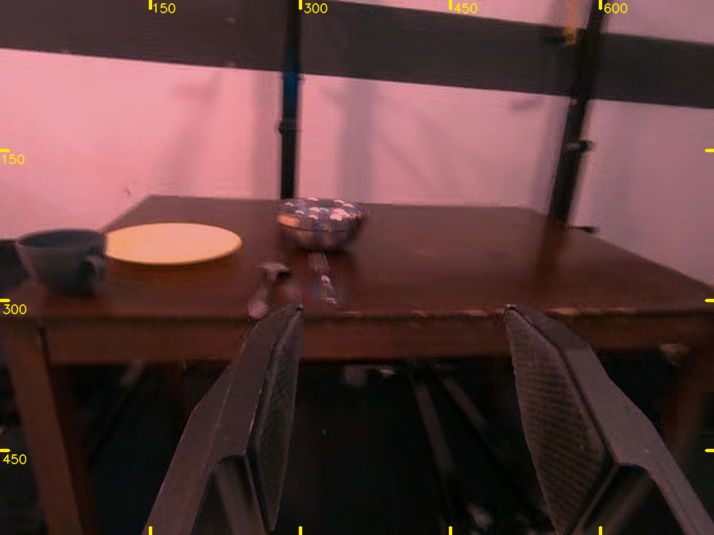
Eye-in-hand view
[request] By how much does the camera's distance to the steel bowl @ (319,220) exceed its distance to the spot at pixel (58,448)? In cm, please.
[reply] The additional distance from the camera to the steel bowl @ (319,220), beyond the spot at pixel (58,448), is 20.5 centimetres.
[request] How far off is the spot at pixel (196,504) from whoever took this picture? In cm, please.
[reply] From where the picture was taken, the spot at pixel (196,504) is about 6.0 centimetres away.
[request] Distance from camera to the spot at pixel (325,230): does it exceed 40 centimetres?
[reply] Yep
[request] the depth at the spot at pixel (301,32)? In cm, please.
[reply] Looking through the camera, the spot at pixel (301,32) is about 97.8 centimetres away.
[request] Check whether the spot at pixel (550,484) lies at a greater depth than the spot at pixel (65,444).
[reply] Nope
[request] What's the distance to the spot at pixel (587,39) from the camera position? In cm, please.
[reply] The estimated depth of the spot at pixel (587,39) from the camera is 116.1 centimetres.
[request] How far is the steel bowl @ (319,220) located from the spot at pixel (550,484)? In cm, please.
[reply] The steel bowl @ (319,220) and the spot at pixel (550,484) are 65.6 centimetres apart.
